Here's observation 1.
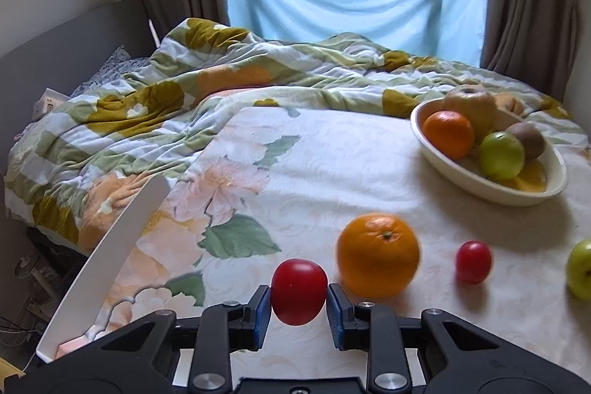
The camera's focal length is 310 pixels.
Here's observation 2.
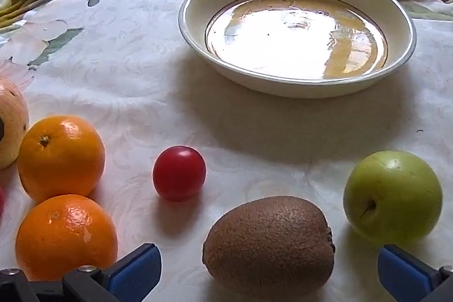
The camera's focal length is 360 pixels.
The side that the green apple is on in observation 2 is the right.
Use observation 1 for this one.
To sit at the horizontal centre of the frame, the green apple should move left.
